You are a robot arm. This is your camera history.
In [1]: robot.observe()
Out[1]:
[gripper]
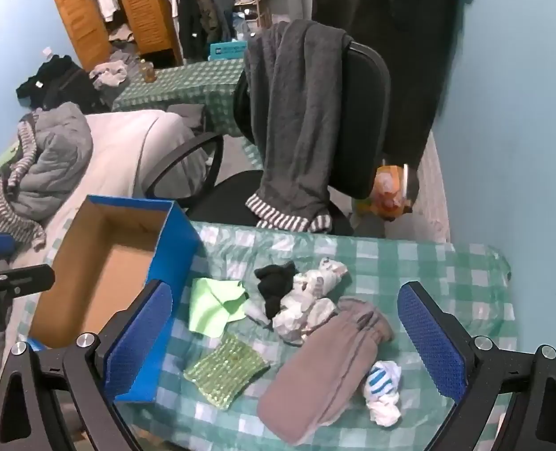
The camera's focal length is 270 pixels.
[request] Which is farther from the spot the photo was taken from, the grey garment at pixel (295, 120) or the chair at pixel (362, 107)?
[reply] The grey garment
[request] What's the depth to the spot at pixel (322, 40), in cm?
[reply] Approximately 48.8 cm
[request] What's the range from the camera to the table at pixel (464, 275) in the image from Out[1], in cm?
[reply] Approximately 38.0 cm
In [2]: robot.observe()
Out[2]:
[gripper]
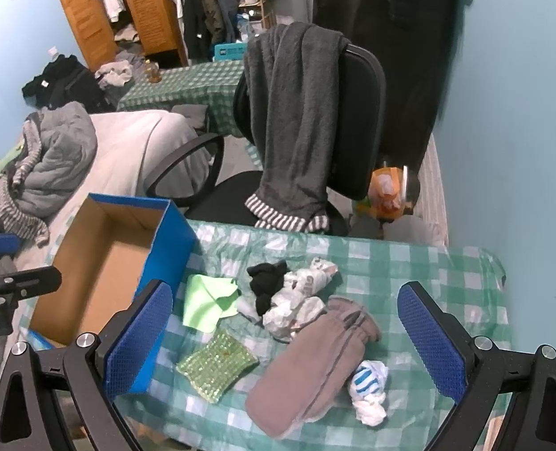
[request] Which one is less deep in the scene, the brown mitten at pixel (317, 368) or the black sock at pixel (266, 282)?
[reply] The brown mitten
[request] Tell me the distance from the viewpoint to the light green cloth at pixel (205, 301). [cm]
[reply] Approximately 42.1 cm
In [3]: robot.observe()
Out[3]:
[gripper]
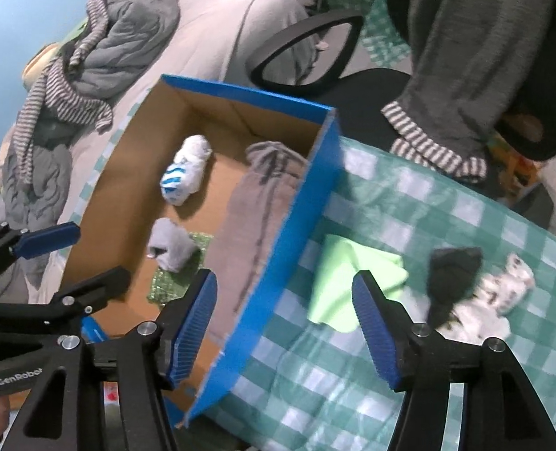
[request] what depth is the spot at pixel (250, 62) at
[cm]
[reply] Approximately 48.2 cm
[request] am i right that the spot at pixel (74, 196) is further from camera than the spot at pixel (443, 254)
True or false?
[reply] True
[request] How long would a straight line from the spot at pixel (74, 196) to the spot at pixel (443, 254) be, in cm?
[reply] Approximately 113.6 cm
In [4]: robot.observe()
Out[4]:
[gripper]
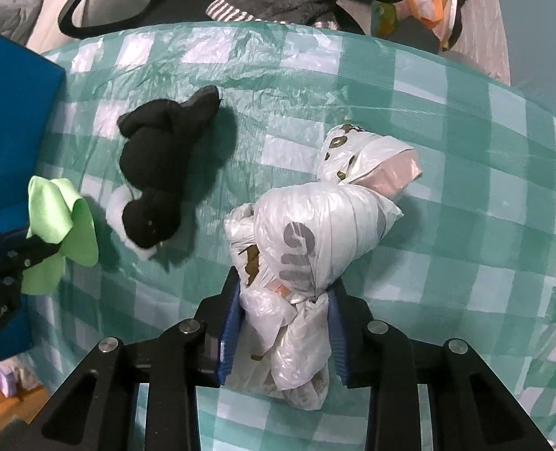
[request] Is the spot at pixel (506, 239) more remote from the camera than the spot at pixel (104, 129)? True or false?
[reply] False
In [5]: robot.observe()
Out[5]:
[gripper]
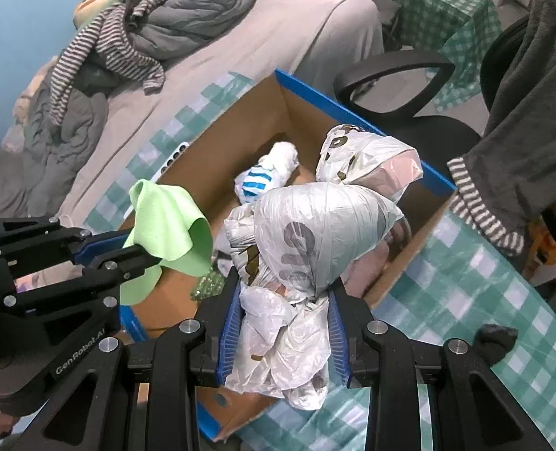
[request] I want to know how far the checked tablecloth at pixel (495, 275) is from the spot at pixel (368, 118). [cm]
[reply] Approximately 45.1 cm
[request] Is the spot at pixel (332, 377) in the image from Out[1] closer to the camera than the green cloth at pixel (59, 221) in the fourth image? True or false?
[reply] False
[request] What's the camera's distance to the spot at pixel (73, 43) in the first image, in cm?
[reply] Approximately 154.2 cm
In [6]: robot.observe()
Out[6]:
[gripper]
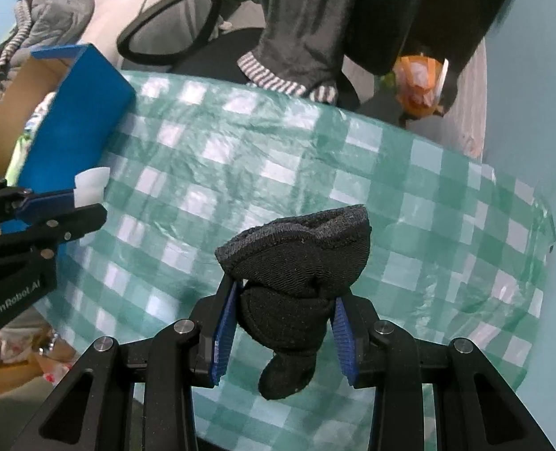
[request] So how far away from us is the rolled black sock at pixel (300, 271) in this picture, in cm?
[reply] Approximately 9.5 cm
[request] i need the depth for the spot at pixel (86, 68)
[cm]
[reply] Approximately 21.8 cm
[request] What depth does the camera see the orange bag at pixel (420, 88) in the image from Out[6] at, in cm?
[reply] Approximately 63.9 cm
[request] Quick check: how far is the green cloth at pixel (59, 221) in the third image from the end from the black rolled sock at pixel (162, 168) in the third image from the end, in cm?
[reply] Approximately 8.1 cm
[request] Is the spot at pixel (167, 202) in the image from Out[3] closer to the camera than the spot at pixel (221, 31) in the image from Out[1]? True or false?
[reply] True
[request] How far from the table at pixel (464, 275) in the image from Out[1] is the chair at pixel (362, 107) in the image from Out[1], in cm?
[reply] Approximately 38.6 cm
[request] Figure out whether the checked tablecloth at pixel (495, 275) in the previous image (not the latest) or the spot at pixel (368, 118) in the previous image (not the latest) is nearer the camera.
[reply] The checked tablecloth at pixel (495, 275) in the previous image (not the latest)
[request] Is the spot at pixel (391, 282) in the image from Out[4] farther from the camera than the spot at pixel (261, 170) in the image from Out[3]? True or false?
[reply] False
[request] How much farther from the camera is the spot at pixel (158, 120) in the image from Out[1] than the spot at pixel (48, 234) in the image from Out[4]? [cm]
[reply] 107.5 cm
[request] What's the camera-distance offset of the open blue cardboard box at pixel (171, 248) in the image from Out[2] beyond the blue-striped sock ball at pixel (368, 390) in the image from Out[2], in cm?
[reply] Approximately 13.3 cm
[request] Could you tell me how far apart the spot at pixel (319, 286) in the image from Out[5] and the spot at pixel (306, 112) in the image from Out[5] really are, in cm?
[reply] Approximately 24.9 cm
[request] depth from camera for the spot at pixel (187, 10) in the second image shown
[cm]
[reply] Approximately 162.0 cm
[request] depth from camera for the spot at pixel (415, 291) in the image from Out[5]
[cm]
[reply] Approximately 28.2 cm
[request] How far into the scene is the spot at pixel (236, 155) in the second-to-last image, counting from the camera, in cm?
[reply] Approximately 32.8 cm
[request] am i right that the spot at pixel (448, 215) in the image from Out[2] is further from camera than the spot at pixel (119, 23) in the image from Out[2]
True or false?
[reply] False
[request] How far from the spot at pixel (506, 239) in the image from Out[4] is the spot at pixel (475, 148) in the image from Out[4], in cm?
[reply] Approximately 6.2 cm
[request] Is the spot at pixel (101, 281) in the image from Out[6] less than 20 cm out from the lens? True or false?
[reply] False
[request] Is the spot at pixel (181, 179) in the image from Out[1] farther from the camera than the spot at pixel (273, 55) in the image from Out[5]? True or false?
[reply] True
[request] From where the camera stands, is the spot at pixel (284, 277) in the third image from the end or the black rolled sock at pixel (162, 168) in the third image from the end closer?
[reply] The spot at pixel (284, 277) in the third image from the end
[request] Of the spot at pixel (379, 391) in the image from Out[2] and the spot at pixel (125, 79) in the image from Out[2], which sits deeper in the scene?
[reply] The spot at pixel (125, 79) in the image from Out[2]
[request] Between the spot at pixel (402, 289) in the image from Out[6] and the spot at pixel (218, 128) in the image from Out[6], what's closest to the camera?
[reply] The spot at pixel (402, 289) in the image from Out[6]
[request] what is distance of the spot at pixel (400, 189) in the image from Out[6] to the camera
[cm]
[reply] Approximately 24.9 cm
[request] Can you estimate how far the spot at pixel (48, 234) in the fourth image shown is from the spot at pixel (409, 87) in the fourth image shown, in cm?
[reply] Approximately 24.5 cm
